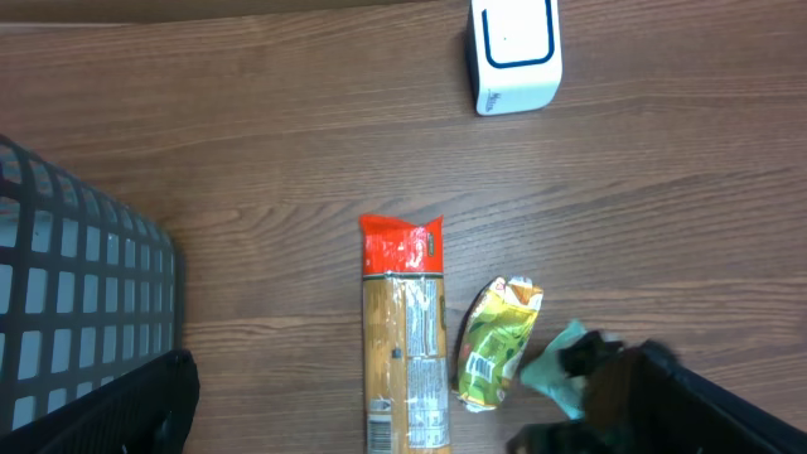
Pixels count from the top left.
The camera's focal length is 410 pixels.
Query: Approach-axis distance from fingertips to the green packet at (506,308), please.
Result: 0.260 m along the approach axis.
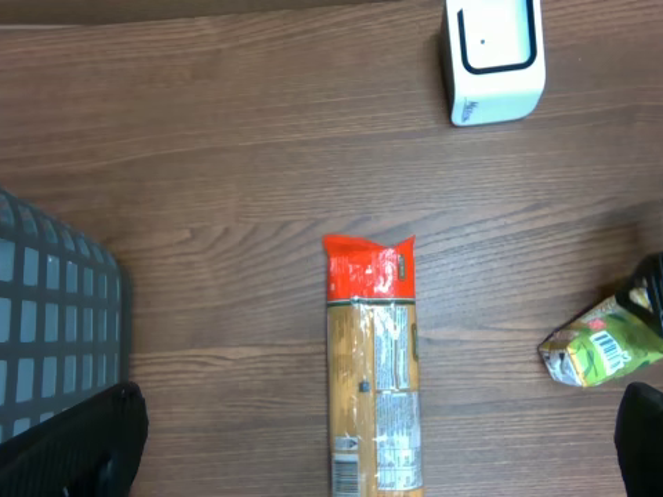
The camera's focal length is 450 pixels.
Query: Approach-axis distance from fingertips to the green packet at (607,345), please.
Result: 0.235 m along the approach axis.
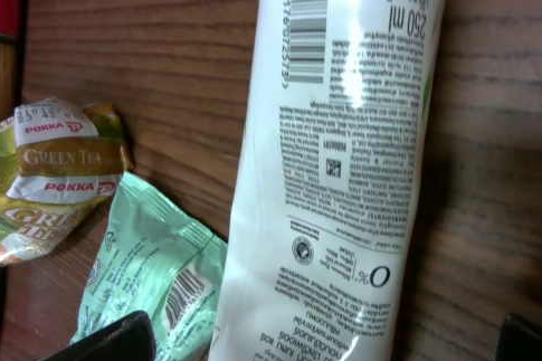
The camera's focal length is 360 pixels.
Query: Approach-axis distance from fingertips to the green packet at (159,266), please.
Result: 0.056 m along the approach axis.
